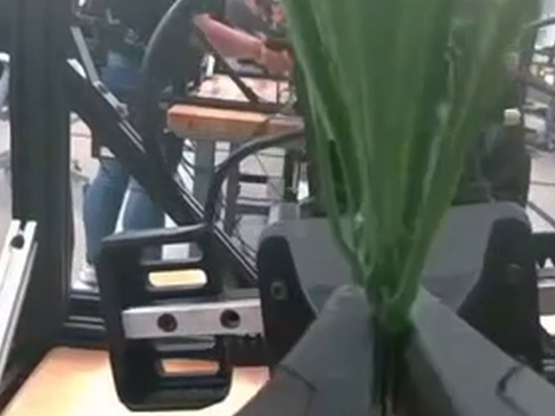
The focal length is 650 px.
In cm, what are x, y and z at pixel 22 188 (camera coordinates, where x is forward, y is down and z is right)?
(50.9, -1.5, -19.5)

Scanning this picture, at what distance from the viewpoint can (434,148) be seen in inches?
3.59

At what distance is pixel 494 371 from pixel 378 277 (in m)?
0.028

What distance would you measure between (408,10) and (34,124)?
1.497 feet

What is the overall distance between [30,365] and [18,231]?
0.342 feet

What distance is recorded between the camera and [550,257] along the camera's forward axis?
0.176 metres

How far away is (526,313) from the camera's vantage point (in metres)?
0.163

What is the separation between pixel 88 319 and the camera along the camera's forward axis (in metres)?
0.555

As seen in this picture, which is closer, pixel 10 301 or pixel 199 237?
pixel 199 237

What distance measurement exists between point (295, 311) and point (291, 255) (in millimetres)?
15

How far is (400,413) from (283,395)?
0.104ft

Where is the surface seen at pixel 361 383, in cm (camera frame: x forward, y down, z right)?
(6.9, 1.9, 0.9)

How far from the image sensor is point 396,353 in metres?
0.092

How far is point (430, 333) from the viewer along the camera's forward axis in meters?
0.083

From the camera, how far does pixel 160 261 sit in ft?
0.674

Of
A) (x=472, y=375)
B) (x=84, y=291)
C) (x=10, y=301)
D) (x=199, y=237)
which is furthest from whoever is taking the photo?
(x=84, y=291)

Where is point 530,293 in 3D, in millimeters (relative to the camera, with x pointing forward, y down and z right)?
(162, 22, 66)

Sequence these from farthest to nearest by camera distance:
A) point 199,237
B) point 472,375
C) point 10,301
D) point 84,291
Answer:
point 84,291 > point 10,301 > point 199,237 > point 472,375

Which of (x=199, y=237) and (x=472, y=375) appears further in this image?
(x=199, y=237)

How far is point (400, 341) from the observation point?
90mm

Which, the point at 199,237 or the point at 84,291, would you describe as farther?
the point at 84,291

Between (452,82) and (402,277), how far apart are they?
0.029 m

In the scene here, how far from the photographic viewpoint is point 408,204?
9.3 centimetres
